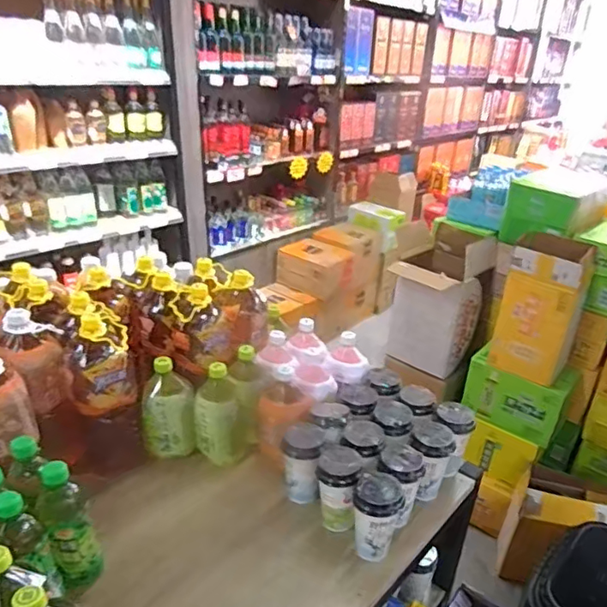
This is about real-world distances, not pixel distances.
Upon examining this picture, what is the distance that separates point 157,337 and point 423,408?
0.558m

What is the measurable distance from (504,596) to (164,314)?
1543mm

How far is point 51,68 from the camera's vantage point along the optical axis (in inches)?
89.59

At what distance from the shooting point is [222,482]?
1.035 meters

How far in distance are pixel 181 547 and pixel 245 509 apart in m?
0.131

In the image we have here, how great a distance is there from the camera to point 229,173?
2.889m

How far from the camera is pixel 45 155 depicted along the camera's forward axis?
230.7cm

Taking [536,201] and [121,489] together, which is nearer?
[121,489]

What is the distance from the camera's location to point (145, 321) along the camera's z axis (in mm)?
1139

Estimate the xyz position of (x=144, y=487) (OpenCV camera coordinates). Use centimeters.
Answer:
(-28.8, 34.7, 100.6)

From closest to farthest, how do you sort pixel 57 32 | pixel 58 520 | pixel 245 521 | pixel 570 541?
pixel 58 520 → pixel 245 521 → pixel 570 541 → pixel 57 32

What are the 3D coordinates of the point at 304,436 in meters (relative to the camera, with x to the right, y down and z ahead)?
(0.006, 0.236, 0.919)

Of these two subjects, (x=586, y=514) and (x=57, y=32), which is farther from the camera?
(x=57, y=32)

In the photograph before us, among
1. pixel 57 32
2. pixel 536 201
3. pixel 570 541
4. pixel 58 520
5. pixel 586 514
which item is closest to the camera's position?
pixel 58 520

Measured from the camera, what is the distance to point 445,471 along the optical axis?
0.985m

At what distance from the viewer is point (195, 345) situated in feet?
3.509

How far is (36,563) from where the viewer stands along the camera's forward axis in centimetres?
71.1

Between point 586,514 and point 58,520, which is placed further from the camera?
point 586,514

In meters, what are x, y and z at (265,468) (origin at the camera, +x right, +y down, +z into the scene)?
(-0.072, 0.336, 1.065)

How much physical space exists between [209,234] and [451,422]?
2.139m

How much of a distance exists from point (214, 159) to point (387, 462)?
2.189 metres

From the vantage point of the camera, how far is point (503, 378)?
183.4 cm

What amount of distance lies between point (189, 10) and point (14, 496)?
225.4cm
